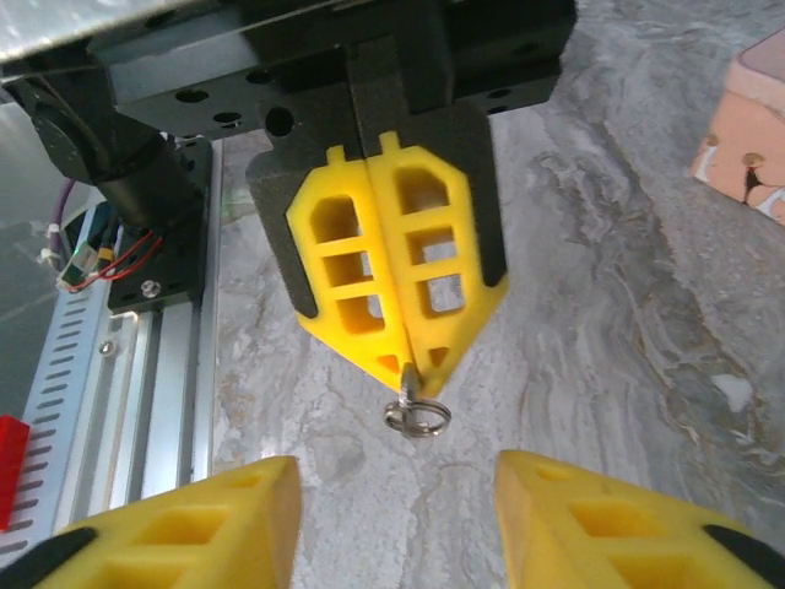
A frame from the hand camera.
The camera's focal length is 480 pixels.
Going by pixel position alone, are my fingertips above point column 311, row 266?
no
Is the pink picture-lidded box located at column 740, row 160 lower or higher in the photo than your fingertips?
higher
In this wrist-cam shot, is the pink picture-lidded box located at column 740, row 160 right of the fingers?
yes
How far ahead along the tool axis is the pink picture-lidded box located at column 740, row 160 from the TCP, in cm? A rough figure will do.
25 cm
